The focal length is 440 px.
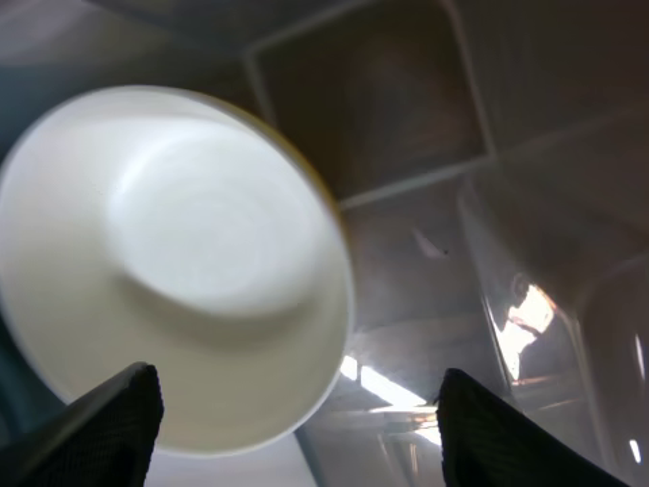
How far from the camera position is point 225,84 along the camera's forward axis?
17.4cm

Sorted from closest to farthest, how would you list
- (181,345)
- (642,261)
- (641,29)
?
(641,29) → (642,261) → (181,345)

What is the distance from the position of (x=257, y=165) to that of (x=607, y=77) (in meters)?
0.127

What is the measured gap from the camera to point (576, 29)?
5.99 inches

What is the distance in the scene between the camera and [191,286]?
0.644ft

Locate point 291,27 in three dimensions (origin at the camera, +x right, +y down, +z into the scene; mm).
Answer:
(-13, -82, 165)

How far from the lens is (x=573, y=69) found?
0.511 feet

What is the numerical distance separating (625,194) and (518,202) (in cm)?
3.6

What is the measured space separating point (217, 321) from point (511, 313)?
0.126m

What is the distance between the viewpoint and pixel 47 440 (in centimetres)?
5.8

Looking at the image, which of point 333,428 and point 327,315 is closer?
point 327,315

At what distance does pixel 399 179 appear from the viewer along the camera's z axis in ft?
0.575

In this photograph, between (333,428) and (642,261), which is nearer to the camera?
(642,261)

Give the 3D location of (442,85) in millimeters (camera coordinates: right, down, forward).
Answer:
(43, -58, 163)

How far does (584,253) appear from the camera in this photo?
0.173 m

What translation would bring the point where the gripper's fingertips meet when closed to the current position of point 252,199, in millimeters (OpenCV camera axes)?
(-23, -53, 86)

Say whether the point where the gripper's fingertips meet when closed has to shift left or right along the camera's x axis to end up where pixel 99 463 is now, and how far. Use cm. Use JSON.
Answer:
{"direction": "left", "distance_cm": 2.9}

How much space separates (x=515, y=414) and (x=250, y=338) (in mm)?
139

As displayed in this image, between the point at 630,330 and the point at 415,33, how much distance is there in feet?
0.463

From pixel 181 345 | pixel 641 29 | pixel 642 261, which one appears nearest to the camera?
pixel 641 29

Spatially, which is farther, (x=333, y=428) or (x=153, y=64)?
(x=333, y=428)

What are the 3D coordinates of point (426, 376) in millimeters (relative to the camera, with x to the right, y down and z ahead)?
(45, 59, 198)

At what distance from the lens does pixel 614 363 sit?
0.184m

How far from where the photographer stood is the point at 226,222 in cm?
18.5

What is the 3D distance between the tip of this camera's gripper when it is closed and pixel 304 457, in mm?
147

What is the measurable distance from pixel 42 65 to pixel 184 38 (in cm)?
6.9

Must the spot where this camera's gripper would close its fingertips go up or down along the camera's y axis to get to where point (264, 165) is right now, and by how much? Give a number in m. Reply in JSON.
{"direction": "up", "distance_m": 0.066}
